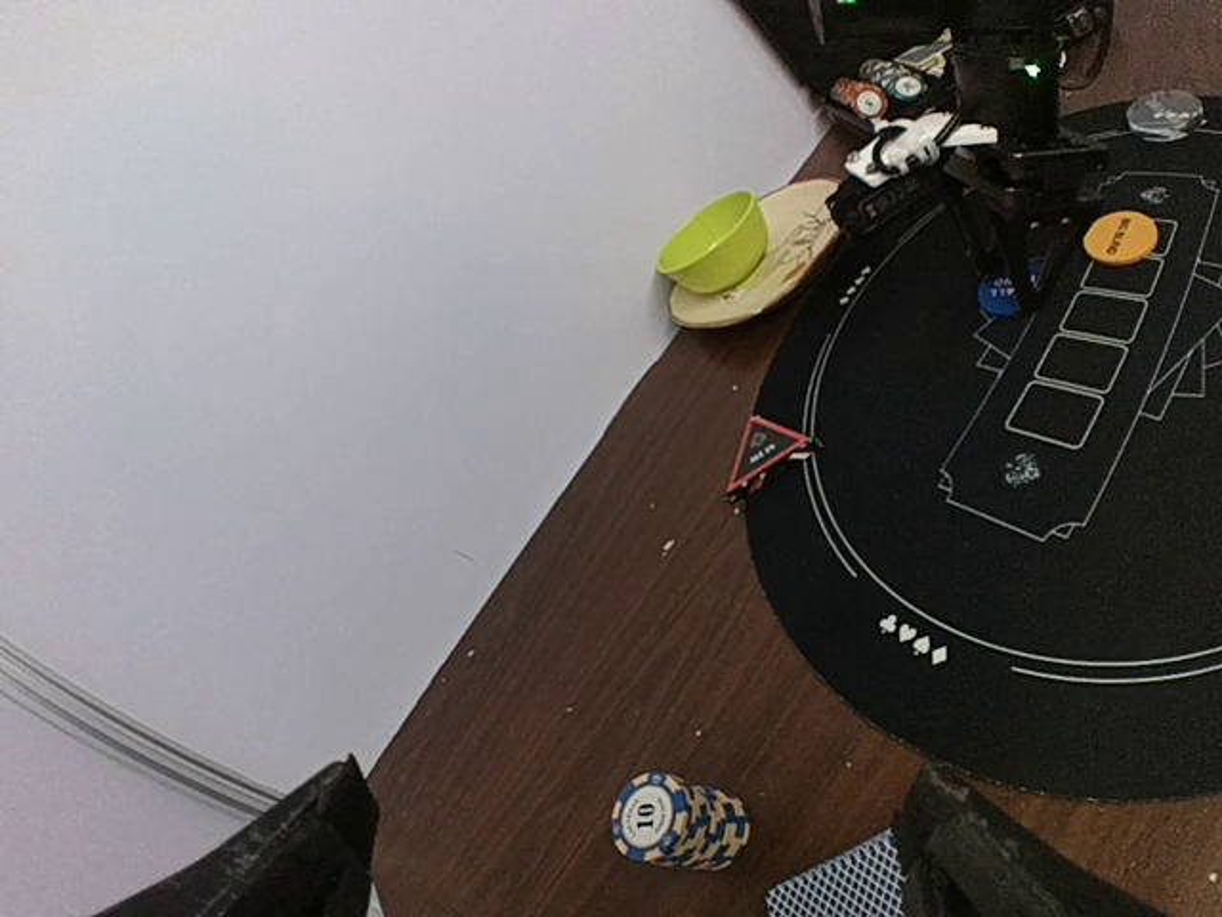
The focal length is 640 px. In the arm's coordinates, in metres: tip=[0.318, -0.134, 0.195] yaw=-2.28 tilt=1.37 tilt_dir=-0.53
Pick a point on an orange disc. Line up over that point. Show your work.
Orange disc: pixel (1121, 237)
Going straight down, the gripper lands at: (960, 908)
Offset right in the image ≈ 0.234 m
Offset up in the image ≈ 0.273 m
Image right, in the arm's axes = (cos(yaw), sin(yaw)) = (cos(-2.28), sin(-2.28)) = (-0.651, -0.759)
Image up, in the arm's axes = (-sin(yaw), cos(yaw)) = (0.759, -0.651)
Move = offset right × image right + offset up × image up = 0.234 × (-0.651, -0.759) + 0.273 × (0.759, -0.651) = (0.055, -0.355) m
Target = tip + move = (0.318, -0.134) + (0.055, -0.355) = (0.373, -0.489) m
Distance to move = √(0.055² + (-0.355)²) = 0.359 m
Lined up already (within 0.02 m)? 0.359 ≥ 0.02, so no
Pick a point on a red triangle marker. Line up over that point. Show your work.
Red triangle marker: pixel (770, 444)
Going straight down, the gripper lands at: (960, 908)
Offset right in the image ≈ -0.027 m
Offset up in the image ≈ 0.285 m
Image right, in the arm's axes = (cos(yaw), sin(yaw)) = (cos(-2.28), sin(-2.28)) = (-0.651, -0.759)
Image up, in the arm's axes = (-sin(yaw), cos(yaw)) = (0.759, -0.651)
Move = offset right × image right + offset up × image up = -0.027 × (-0.651, -0.759) + 0.285 × (0.759, -0.651) = (0.234, -0.165) m
Target = tip + move = (0.318, -0.134) + (0.234, -0.165) = (0.552, -0.299) m
Distance to move = √(0.234² + (-0.165)²) = 0.286 m
Lined up already (within 0.02 m)? 0.286 ≥ 0.02, so no
